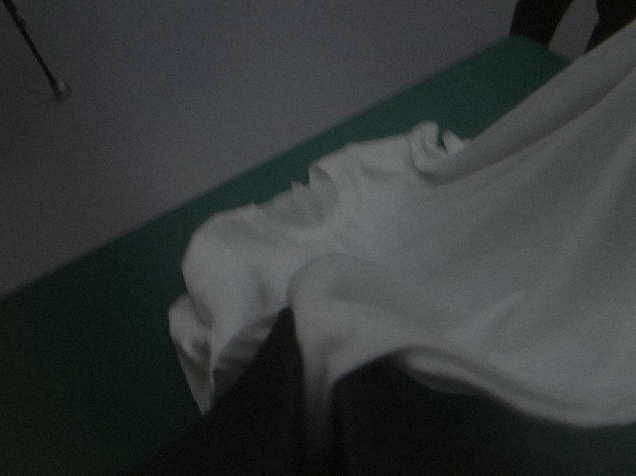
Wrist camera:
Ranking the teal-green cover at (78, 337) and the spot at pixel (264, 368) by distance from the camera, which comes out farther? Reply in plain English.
Comparing the teal-green cover at (78, 337) with the spot at pixel (264, 368), the object at greater depth is the teal-green cover at (78, 337).
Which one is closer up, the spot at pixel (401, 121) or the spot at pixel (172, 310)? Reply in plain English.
Between the spot at pixel (401, 121) and the spot at pixel (172, 310), the one closer to the camera is the spot at pixel (172, 310).
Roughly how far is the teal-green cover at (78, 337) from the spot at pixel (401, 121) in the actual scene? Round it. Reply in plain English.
The Euclidean distance from the teal-green cover at (78, 337) to the spot at pixel (401, 121) measures 56 centimetres.
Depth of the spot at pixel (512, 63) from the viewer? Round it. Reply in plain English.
Relative to the camera, the spot at pixel (512, 63) sits at a depth of 85 centimetres.
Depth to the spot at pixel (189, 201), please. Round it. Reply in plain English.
The distance between the lens and the spot at pixel (189, 201) is 74 centimetres.
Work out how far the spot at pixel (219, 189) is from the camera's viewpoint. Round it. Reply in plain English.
In this image, the depth of the spot at pixel (219, 189) is roughly 75 centimetres.
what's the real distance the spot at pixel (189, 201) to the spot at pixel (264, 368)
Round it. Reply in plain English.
The spot at pixel (189, 201) and the spot at pixel (264, 368) sit about 68 centimetres from each other.
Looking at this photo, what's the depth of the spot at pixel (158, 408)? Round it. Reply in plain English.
The spot at pixel (158, 408) sits 54 centimetres from the camera.
